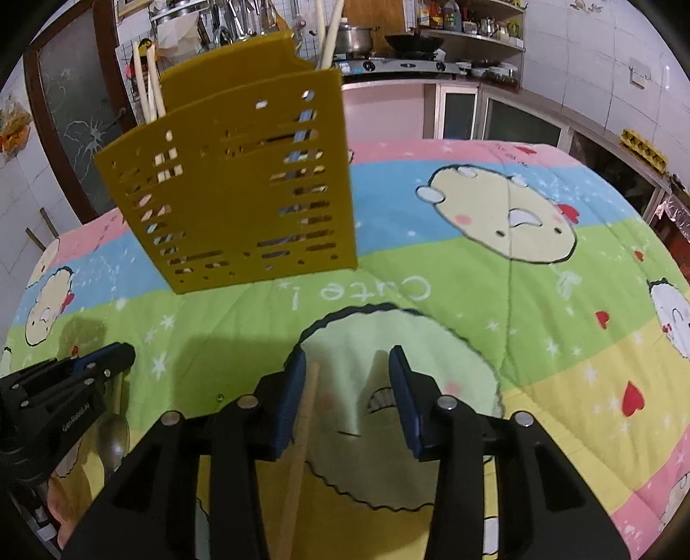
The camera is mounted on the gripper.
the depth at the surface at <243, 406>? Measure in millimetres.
73 millimetres.

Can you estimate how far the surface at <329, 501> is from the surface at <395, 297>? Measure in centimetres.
12.1 centimetres.

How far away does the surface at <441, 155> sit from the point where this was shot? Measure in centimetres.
26.5 centimetres.

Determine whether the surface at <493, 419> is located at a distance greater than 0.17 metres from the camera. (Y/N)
N.

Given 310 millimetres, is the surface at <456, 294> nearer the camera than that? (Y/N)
Y.

